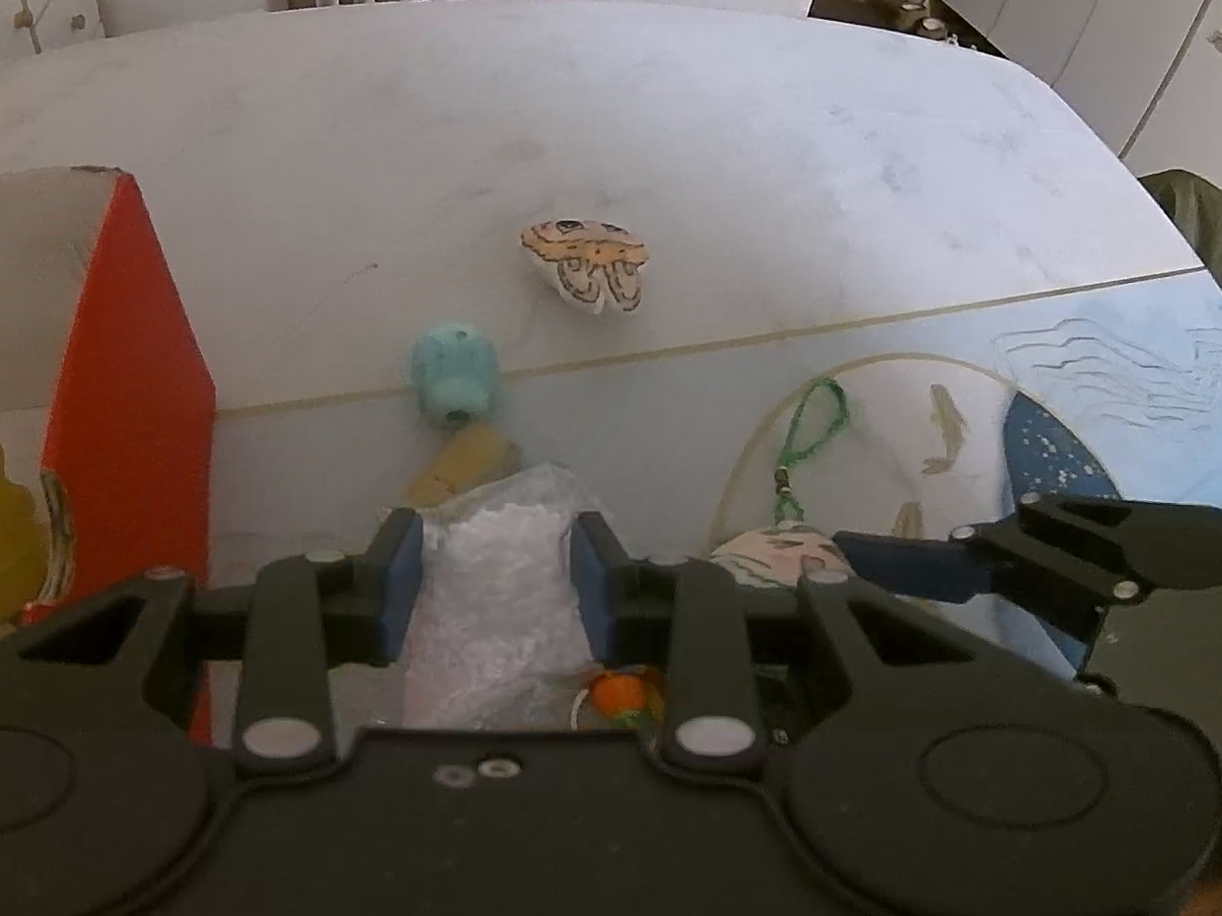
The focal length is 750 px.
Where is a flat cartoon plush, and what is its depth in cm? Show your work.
Location: (587, 264)
Edge pixels: (529, 256), (642, 275)
Span in pixels = √((642 − 529)² + (275 − 256)²) = 115 px
Real span ≈ 4.4 cm
Distance from the camera = focal length × real span ÷ span in pixels = 750 × 4.4 ÷ 115 = 28.7 cm
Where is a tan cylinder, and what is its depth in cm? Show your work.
Location: (464, 462)
Edge pixels: (411, 483), (510, 440)
Span in pixels = √((510 − 411)² + (483 − 440)²) = 108 px
Real span ≈ 3.5 cm
Distance from the camera = focal length × real span ÷ span in pixels = 750 × 3.5 ÷ 108 = 24.3 cm
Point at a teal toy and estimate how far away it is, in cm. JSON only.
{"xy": [454, 373], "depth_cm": 25.0}
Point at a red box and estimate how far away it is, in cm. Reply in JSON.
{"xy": [133, 392], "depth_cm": 17.3}
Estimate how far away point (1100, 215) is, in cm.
37.1
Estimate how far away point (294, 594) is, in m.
0.09
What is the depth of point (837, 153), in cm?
36.9
